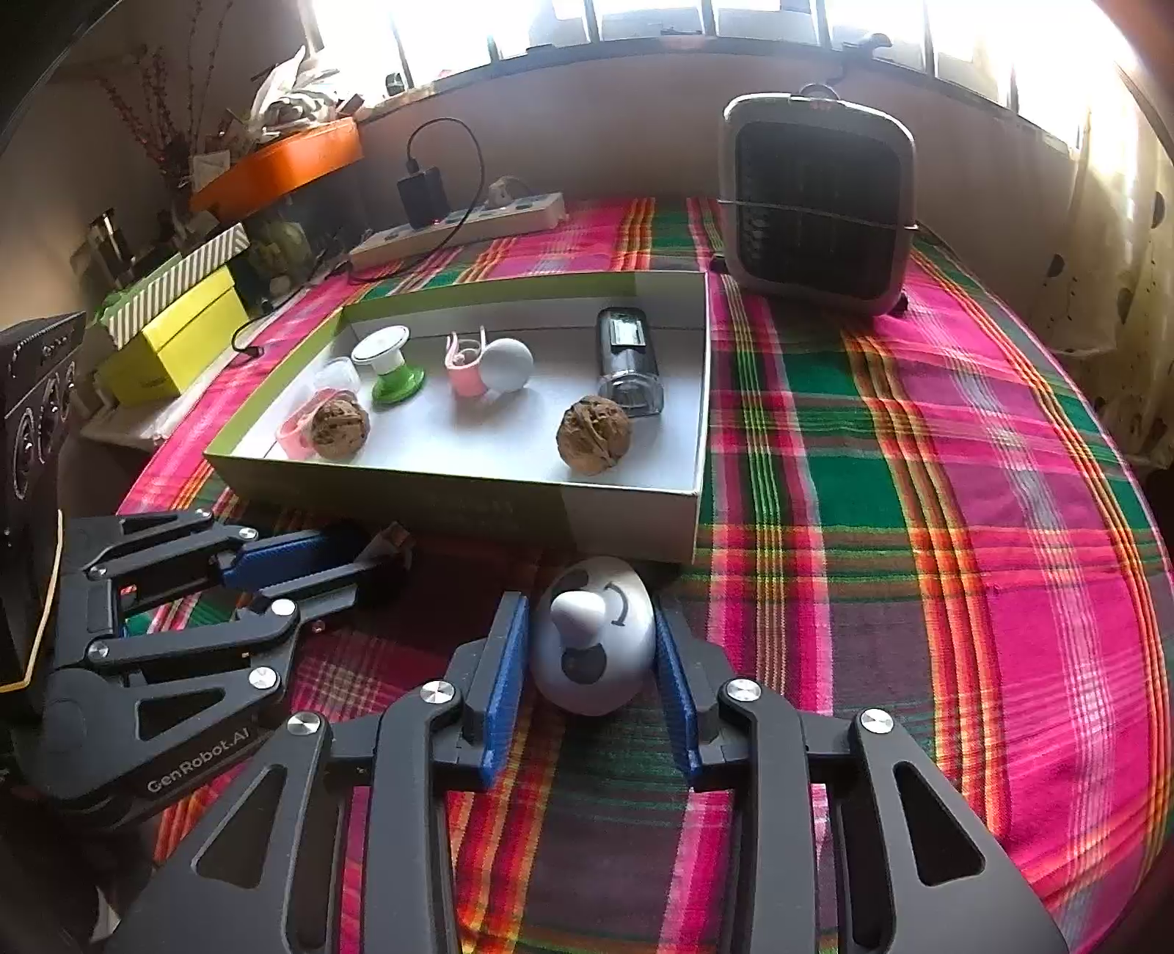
In this image, which is closer: the walnut at pixel (593, 439) or the white ball at pixel (507, 362)? Answer: walnut
how wide the walnut at pixel (593, 439) is in millimetres? Digits only. Answer: 28
Does a 10 millimeters opening suffice to grasp the white ball at pixel (507, 362) across its width? Answer: No.
